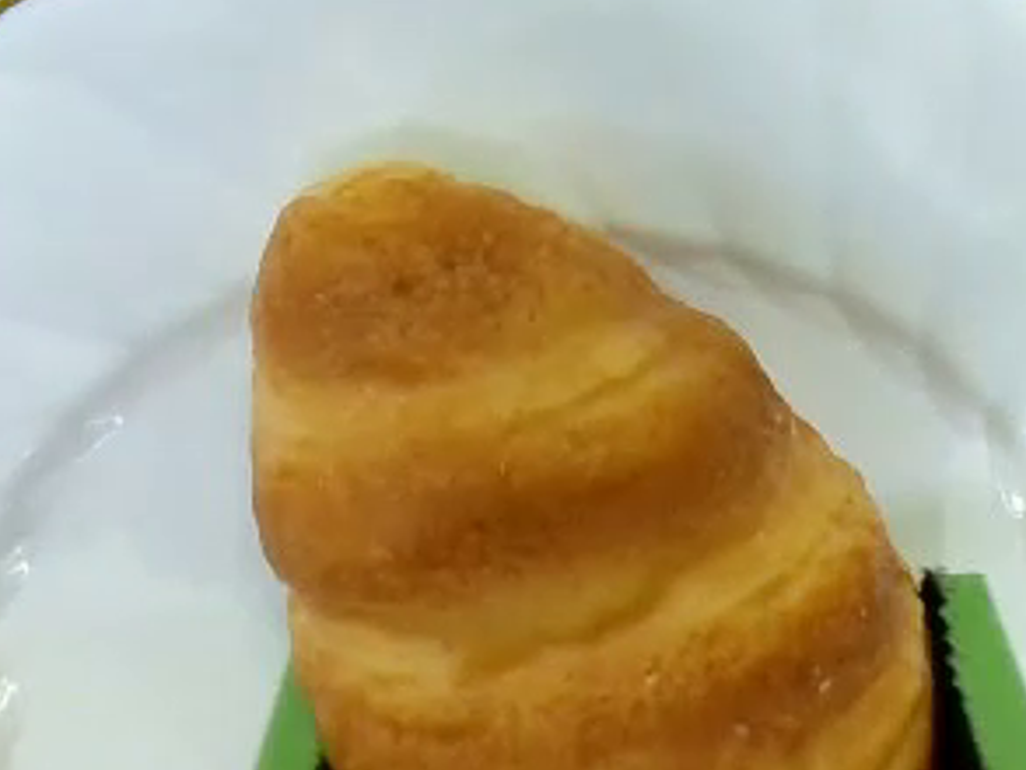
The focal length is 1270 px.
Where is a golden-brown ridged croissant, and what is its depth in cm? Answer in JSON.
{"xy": [614, 663], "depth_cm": 10.5}
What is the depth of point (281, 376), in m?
0.111
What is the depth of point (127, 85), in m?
0.116
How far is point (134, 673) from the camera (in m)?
0.148
